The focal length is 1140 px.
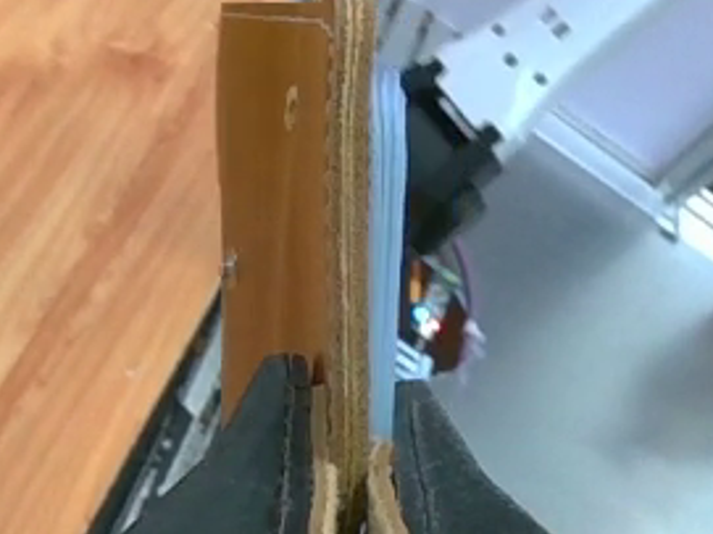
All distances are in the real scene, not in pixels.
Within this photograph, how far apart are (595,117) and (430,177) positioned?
401 millimetres

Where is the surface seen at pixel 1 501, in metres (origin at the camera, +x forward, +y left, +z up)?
(0.508, 0.158, -0.104)

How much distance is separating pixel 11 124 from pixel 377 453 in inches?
22.36

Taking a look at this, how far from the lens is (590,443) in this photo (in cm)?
74.0

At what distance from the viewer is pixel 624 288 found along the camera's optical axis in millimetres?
860

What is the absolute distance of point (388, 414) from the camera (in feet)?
0.38

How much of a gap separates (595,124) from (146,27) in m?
0.40

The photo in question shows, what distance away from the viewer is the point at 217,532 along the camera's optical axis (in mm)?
88

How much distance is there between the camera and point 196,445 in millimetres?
580

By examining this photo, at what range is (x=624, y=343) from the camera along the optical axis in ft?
2.70

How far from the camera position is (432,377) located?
2.277 ft

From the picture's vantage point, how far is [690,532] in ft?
2.44

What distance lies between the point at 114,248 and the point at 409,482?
1.773ft

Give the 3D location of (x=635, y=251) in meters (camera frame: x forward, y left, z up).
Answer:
(0.897, -0.220, 0.013)

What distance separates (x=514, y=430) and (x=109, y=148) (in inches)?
11.81

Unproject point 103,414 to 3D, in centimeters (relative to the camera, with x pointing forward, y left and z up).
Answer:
(56.0, 12.4, -7.2)

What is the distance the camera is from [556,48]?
1.883 ft
